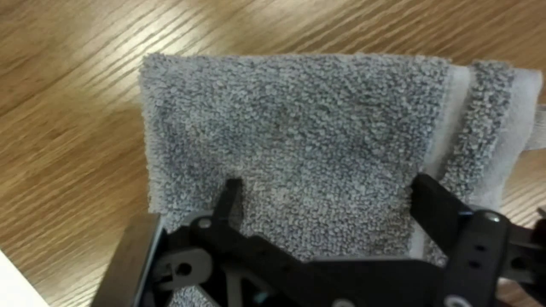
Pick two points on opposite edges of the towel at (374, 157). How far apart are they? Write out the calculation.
Actual span ≈ 18.5 cm
Endpoints: (145, 149), (514, 163)
Span in the image = √((514 − 145)² + (163 − 149)²) = 369 px
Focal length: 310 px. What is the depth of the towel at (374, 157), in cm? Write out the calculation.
Distance = focal length × actual span ÷ span in the image = 310 × 18.5 ÷ 369 = 15.5 cm
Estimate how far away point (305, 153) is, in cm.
15.9
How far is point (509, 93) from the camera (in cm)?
14.5
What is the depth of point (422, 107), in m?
0.15
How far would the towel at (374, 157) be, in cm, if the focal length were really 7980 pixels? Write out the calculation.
Distance = focal length × actual span ÷ span in the image = 7980 × 18.5 ÷ 369 = 400.1 cm
